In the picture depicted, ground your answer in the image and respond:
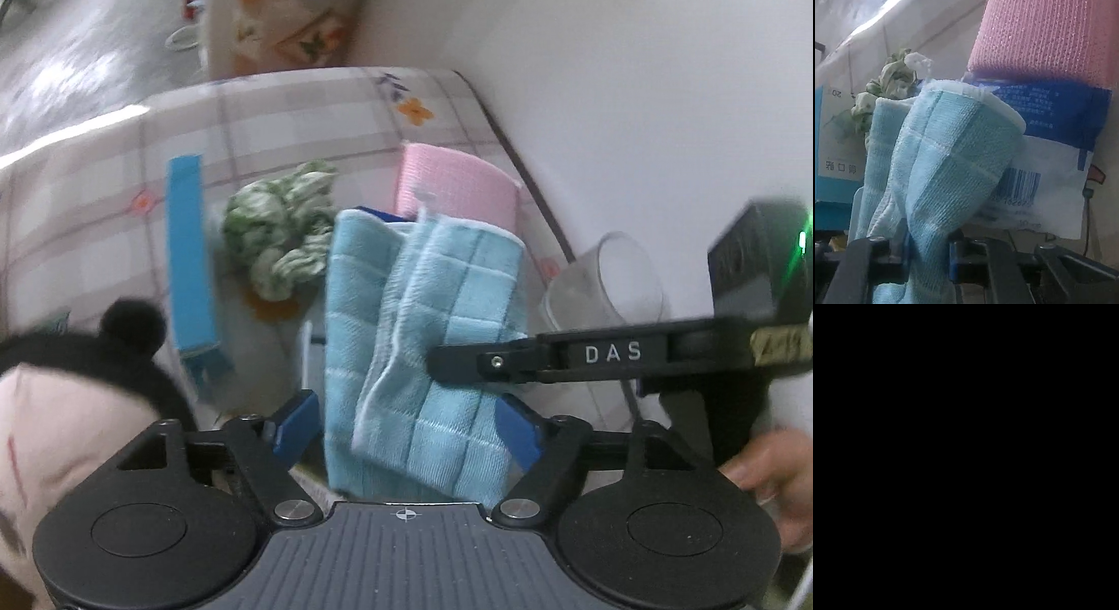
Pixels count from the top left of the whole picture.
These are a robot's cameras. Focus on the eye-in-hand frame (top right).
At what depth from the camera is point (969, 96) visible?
0.355ft

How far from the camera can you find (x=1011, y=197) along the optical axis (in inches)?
5.64

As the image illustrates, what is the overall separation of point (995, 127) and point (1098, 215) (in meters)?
0.091

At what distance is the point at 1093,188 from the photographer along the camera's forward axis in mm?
163

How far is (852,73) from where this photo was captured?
13.47 inches

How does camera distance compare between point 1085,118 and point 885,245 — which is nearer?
point 885,245

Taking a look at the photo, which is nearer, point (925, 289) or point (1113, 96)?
point (925, 289)

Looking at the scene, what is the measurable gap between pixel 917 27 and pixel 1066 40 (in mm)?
169

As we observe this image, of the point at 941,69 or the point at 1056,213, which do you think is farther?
the point at 941,69

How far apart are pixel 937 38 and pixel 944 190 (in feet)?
0.625

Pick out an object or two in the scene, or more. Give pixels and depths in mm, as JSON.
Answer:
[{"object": "blue-and-white packet", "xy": [1046, 135], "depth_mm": 145}, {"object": "pink sponge", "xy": [1050, 28], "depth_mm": 164}]

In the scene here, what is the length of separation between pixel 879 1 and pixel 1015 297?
4.359 ft

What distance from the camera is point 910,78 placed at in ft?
0.680

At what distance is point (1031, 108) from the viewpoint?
5.87 inches

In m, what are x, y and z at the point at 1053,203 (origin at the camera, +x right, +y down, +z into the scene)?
(0.043, 0.025, 0.146)

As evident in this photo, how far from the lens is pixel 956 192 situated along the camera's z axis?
10.9 cm

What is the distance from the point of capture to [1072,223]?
14.9 centimetres

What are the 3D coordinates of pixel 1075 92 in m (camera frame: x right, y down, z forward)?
(0.056, -0.030, 0.148)
